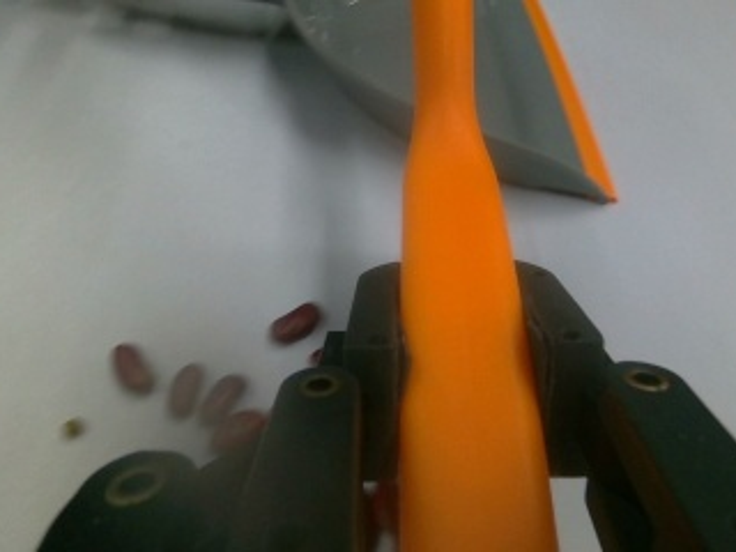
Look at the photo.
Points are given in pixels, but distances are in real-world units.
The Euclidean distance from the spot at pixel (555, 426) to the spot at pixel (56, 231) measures 165 millimeters.
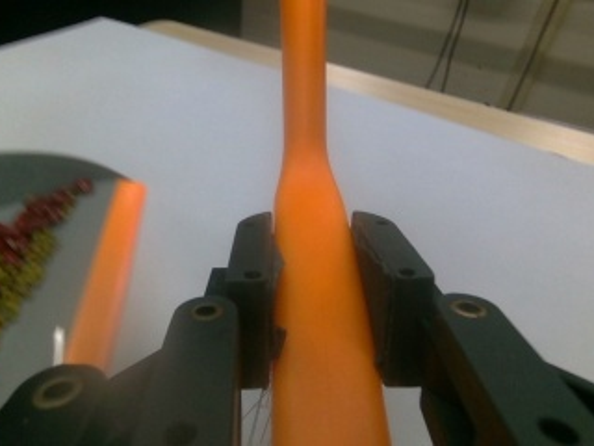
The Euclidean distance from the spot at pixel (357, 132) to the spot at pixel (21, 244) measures 244 millimeters.
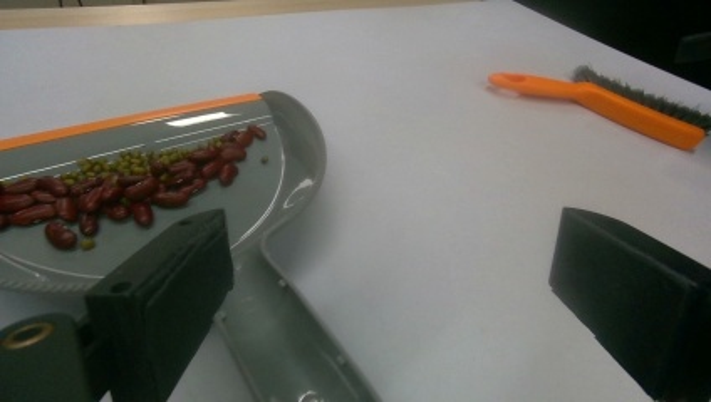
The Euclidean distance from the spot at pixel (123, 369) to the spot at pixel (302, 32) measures 368 millimeters.
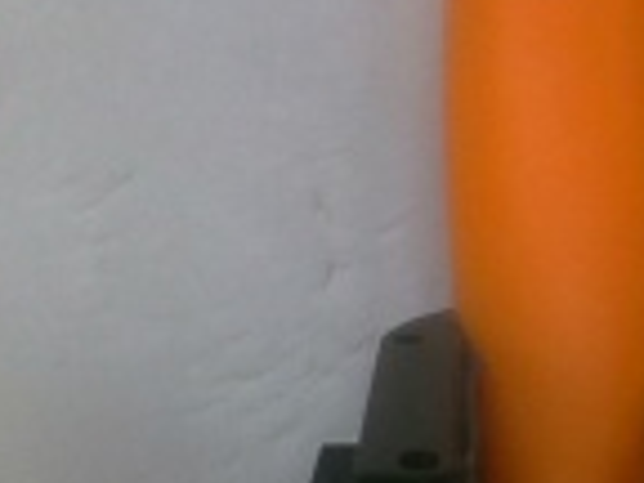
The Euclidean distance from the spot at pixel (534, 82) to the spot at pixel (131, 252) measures 56 millimeters.
